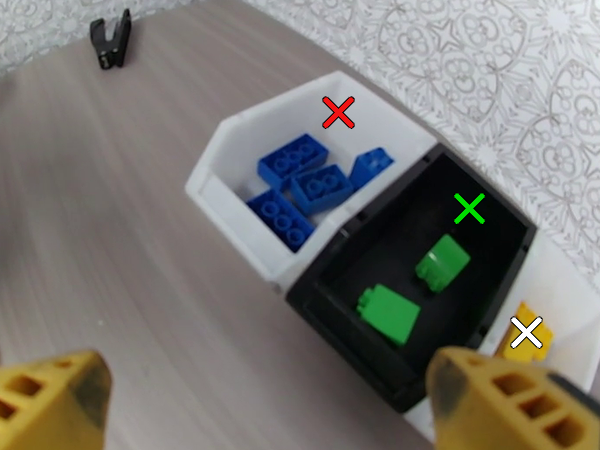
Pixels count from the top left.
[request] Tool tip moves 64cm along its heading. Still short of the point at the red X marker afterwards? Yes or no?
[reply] No.
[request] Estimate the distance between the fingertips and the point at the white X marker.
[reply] 26.2cm.
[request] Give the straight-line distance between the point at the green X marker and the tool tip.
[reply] 26.1cm.
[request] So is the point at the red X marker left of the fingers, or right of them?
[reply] Right.
